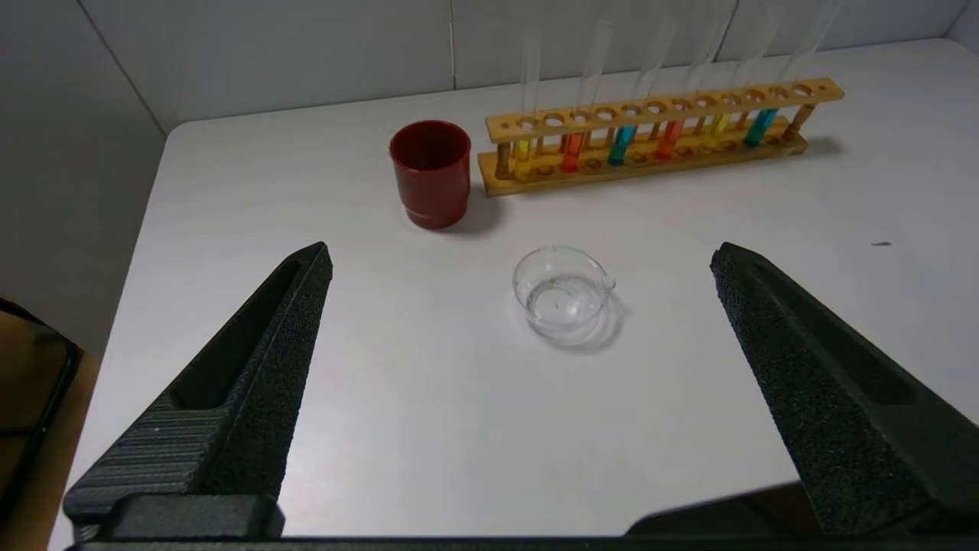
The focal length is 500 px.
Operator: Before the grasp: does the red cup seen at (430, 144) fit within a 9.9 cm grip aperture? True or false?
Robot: true
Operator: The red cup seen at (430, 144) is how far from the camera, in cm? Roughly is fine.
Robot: Maybe 53 cm.
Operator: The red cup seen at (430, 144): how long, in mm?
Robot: I'd guess 111 mm.
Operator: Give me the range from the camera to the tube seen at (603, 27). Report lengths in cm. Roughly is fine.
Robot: Depth: 64 cm.
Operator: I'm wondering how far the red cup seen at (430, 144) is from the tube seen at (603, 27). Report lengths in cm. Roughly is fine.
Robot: I get 30 cm.
